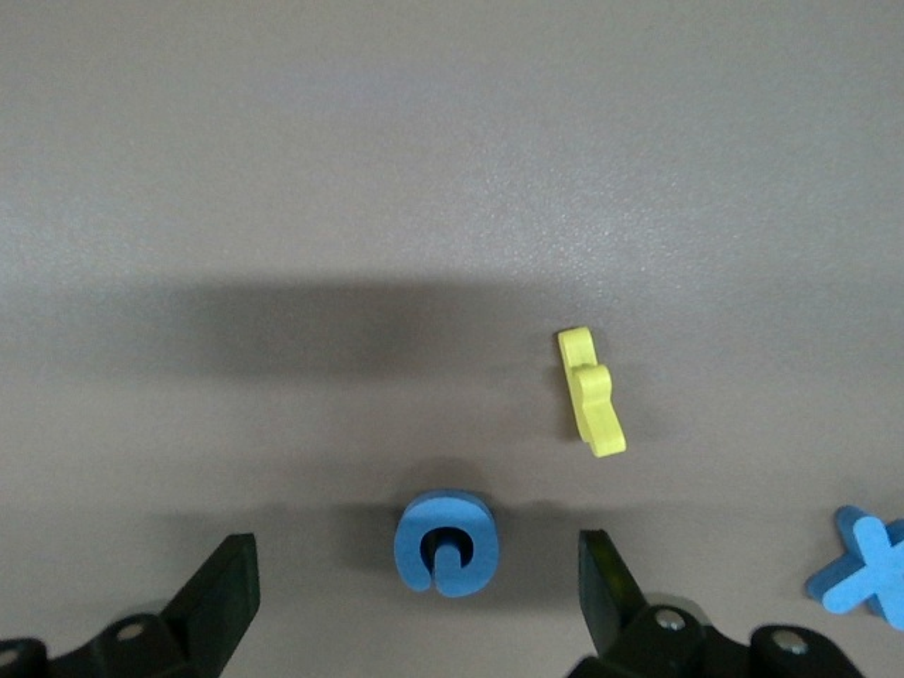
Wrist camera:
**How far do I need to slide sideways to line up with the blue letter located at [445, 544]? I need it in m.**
right 0.008

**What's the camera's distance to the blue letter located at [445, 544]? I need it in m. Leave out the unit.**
0.162

